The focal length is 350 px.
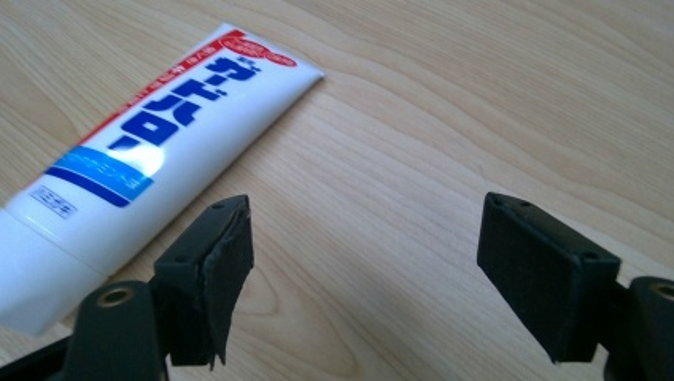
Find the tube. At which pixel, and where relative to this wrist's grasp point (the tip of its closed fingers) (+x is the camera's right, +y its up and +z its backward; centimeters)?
(150, 151), offset (-7.7, 2.1, -1.3)

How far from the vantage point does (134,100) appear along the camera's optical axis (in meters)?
0.137

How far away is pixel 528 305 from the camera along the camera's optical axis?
0.077 meters

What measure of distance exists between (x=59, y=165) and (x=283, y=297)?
0.091 meters

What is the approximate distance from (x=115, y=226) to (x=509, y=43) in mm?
211

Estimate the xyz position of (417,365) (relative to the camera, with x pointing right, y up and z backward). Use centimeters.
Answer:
(3.0, -6.5, -12.7)

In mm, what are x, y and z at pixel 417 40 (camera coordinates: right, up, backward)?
(45, 84, -192)

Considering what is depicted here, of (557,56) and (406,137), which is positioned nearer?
(406,137)

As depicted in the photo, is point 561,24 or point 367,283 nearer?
point 367,283

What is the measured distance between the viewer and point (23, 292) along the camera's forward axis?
104mm

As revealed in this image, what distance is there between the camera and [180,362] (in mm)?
67

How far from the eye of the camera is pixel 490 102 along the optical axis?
0.579ft

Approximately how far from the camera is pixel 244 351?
12.7cm

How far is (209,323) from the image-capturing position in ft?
0.217

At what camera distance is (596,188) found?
0.520 feet

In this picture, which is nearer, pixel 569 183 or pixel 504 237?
pixel 504 237

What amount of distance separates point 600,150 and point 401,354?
137 mm

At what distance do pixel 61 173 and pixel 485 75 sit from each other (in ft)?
0.632
